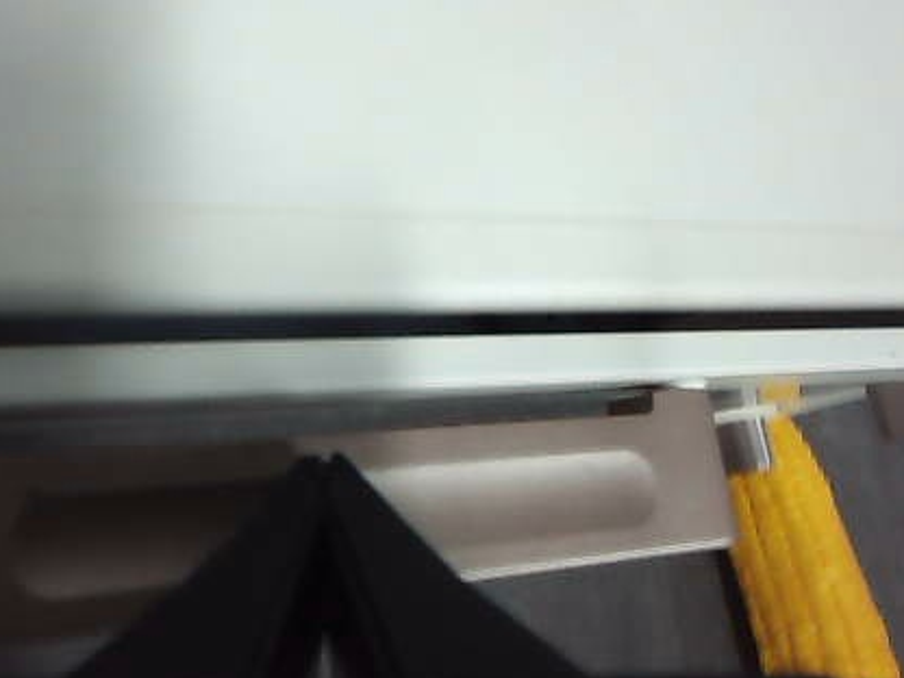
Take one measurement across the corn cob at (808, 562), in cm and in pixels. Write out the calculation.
True span ≈ 4.3 cm
Opposite edges: (741, 585), (853, 548)
Span in the image = √((853 − 741)² + (585 − 548)²) = 118 px
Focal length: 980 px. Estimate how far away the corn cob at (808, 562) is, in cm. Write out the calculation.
Depth = focal length × true span ÷ span in the image = 980 × 4.3 ÷ 118 = 35.7 cm
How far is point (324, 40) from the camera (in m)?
0.139
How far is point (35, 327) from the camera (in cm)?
11.9
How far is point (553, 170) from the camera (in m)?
0.150
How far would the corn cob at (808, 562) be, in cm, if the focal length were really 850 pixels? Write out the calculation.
Depth = focal length × true span ÷ span in the image = 850 × 4.3 ÷ 118 = 31.0 cm
